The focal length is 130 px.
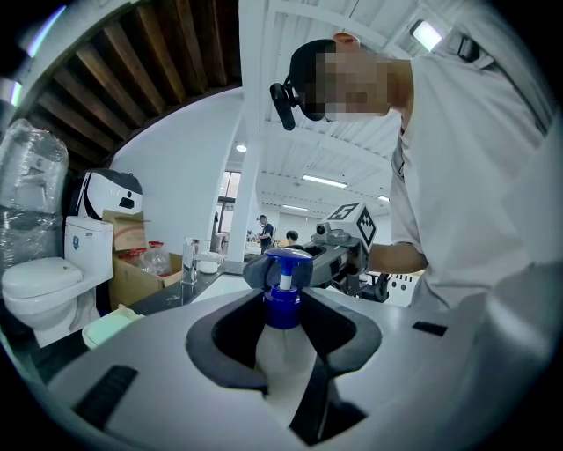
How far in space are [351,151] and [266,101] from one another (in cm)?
162.7

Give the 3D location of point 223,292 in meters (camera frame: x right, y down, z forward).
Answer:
(-0.210, 0.247, 0.420)

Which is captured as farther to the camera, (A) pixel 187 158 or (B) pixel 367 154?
(B) pixel 367 154

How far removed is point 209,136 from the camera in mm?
1143

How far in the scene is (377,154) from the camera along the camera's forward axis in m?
2.101

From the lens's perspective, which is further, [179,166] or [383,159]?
[383,159]

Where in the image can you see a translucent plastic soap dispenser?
(282, 311)

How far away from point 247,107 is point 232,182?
335.5 cm

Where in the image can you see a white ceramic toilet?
(44, 284)

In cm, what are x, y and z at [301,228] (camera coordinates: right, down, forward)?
(75.2, 17.7, 505.6)

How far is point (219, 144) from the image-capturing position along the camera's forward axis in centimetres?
116.0

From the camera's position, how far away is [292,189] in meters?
4.458

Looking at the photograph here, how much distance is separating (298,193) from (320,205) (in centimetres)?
97.0

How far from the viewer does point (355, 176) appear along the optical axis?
303.6cm

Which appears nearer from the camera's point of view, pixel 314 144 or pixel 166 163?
pixel 166 163

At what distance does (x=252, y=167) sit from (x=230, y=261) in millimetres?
1685

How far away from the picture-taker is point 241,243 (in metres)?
1.923

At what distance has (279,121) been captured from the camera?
187.4cm

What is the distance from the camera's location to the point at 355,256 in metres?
0.188
